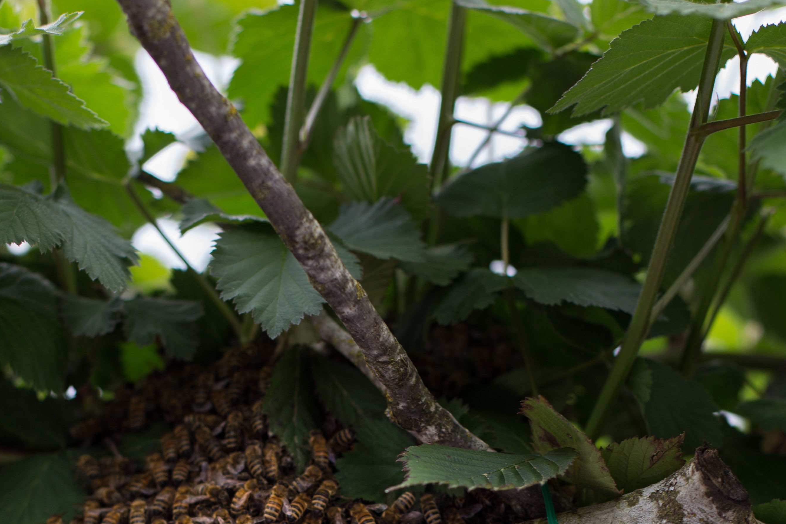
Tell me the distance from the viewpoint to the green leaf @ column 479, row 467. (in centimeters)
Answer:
Approximately 30.3 centimeters
